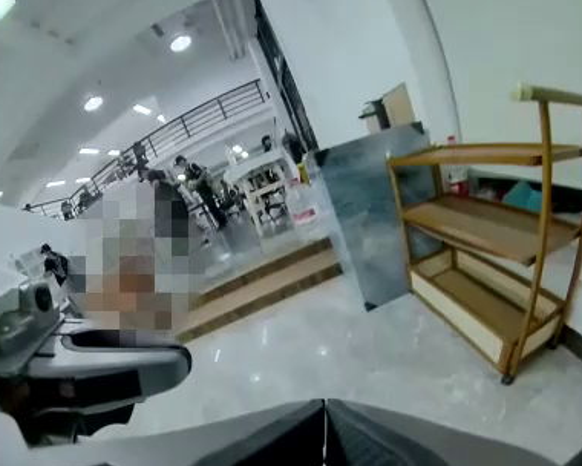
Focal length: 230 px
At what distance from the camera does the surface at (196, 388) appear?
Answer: About 1.136 metres.
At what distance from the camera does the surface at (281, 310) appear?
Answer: About 1.567 metres.
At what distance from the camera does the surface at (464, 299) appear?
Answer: About 0.844 metres.
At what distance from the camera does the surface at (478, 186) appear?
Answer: About 0.979 metres.
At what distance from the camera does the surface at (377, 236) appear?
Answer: About 1.064 metres.
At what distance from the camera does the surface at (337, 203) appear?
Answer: About 1.022 metres.
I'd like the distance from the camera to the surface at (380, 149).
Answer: About 0.969 metres.
